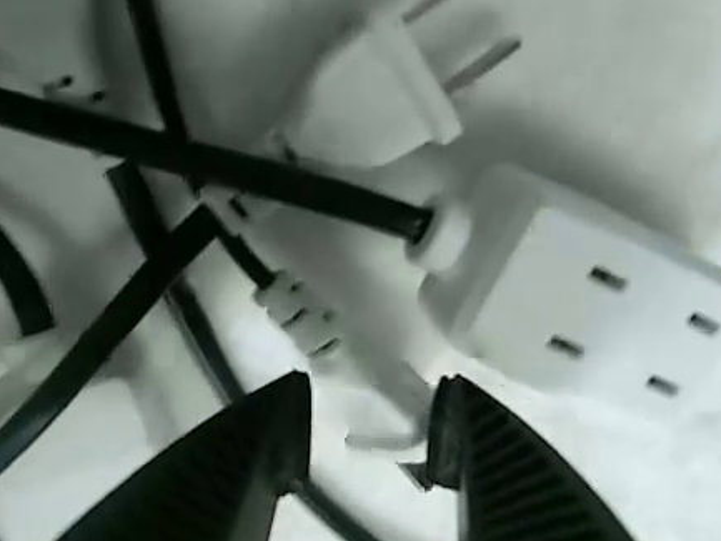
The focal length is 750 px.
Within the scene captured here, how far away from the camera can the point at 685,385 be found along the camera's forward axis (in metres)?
0.135

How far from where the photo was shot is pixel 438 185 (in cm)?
13.3

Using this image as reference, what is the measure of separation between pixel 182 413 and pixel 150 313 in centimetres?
2.1

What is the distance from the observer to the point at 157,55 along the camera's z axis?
0.387ft

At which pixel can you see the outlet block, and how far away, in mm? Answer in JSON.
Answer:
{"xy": [578, 307], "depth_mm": 124}

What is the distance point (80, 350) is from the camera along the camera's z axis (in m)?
0.117

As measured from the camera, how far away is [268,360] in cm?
14.0

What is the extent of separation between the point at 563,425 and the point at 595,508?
0.192 feet

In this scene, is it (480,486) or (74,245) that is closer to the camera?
(480,486)

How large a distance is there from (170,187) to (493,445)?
67mm

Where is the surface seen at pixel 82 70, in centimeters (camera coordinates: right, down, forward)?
(-4.3, -3.1, 11.6)

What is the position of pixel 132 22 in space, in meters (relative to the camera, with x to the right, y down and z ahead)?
(-0.035, -0.038, 0.116)

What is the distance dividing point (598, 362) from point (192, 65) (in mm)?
83

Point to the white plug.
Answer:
(378, 80)

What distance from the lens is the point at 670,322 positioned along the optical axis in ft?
0.422

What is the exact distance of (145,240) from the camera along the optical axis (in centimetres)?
12.7

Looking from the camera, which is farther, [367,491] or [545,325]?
[367,491]

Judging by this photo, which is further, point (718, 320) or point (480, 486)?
point (718, 320)

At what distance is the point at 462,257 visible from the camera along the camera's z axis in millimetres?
126
